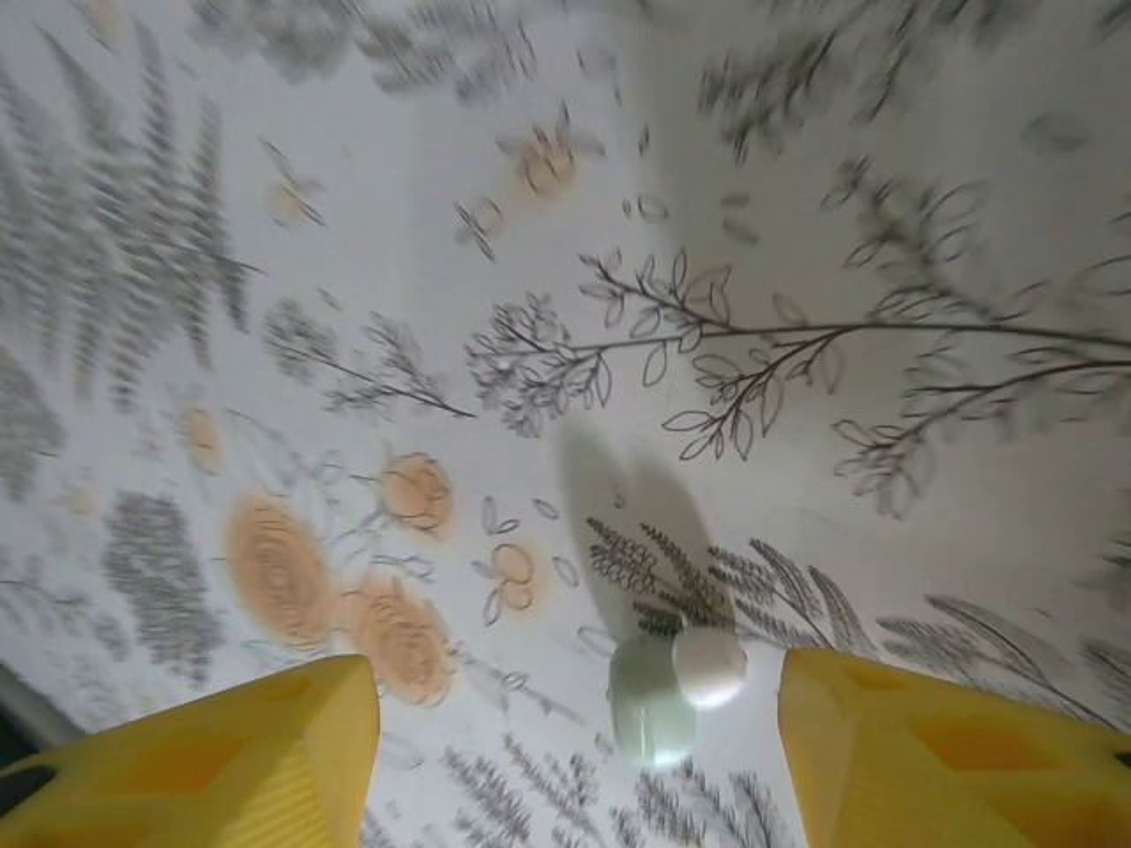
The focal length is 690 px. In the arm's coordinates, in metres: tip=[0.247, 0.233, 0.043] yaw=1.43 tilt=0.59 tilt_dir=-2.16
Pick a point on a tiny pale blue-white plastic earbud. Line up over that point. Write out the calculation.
Tiny pale blue-white plastic earbud: pixel (675, 691)
Going straight down, the gripper lands at: (666, 602)
Offset right in the picture ≈ 0.005 m
Offset up in the picture ≈ -0.011 m
Picture right, in the arm's axes = (cos(yaw), sin(yaw)) = (cos(1.43), sin(1.43)) = (0.140, 0.990)
Picture up, in the arm's axes = (-sin(yaw), cos(yaw)) = (-0.990, 0.140)
Move = offset right × picture right + offset up × picture up = 0.005 × (0.140, 0.990) + (-0.011) × (-0.990, 0.140) = (0.012, 0.003) m
Goal = tip + move = (0.247, 0.233) + (0.012, 0.003) = (0.259, 0.236) m
Length of the move = √(0.012² + 0.003²) = 0.012 m
Lined up before moving (within 0.02 m)? 0.012 < 0.02, so yes
